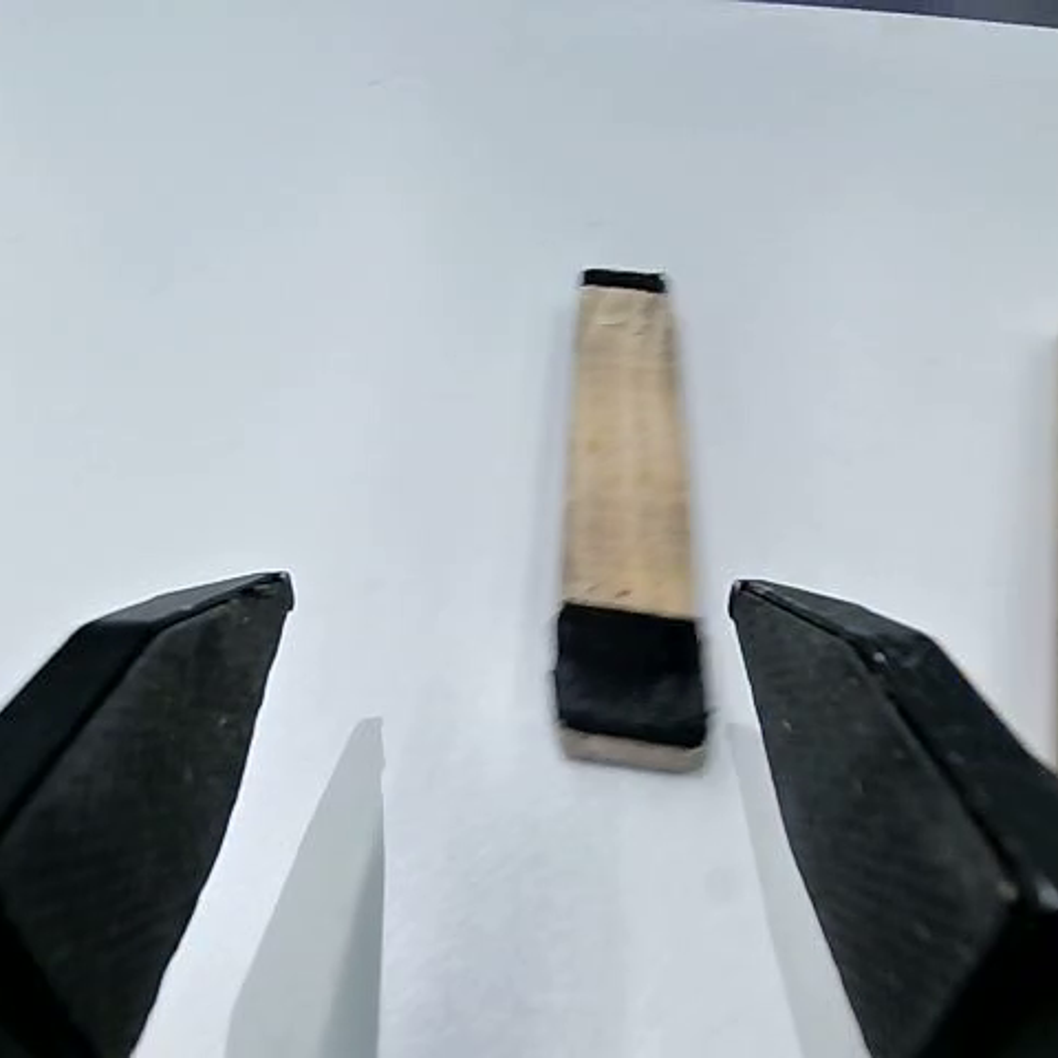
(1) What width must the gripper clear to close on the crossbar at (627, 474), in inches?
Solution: 0.9 in
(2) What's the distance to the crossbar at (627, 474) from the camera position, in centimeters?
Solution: 12.6 cm
